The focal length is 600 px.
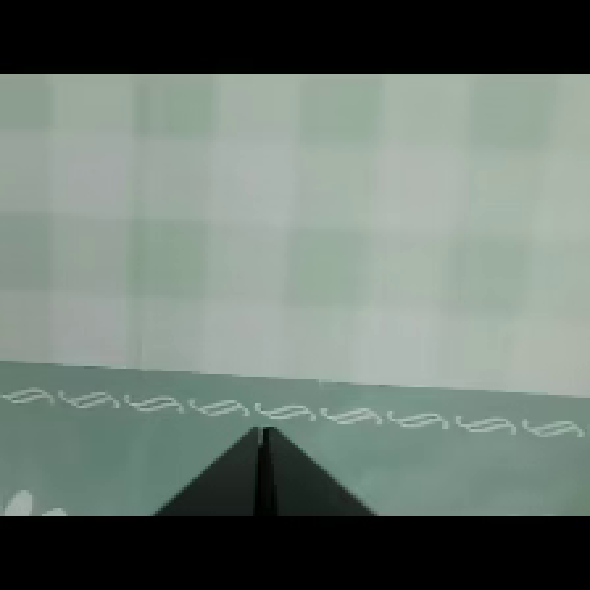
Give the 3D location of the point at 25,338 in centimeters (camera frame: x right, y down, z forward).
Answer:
(-12.6, 0.6, 33.0)

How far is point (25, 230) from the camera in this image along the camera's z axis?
317 millimetres

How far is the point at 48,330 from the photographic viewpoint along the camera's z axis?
329mm

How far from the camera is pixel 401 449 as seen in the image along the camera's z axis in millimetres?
337

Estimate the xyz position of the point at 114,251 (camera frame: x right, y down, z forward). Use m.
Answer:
(-0.074, -0.040, 0.317)

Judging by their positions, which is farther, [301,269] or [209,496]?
[301,269]

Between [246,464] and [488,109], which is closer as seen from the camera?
[246,464]

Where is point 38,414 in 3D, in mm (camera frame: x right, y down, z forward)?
(-123, 49, 341)

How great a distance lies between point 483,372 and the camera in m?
0.323

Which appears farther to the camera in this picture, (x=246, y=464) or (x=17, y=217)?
(x=17, y=217)

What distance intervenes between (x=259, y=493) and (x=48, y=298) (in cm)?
19.9

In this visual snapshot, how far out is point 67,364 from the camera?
33.4 cm

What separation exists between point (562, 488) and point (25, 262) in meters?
0.319

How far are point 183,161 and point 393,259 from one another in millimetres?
119

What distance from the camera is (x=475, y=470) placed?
13.29 inches

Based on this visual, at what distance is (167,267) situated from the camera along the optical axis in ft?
1.044

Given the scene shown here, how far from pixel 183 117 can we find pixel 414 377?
18.2 centimetres

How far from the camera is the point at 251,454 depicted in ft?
0.554

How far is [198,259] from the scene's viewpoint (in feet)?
1.038

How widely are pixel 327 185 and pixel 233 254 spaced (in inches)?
2.35
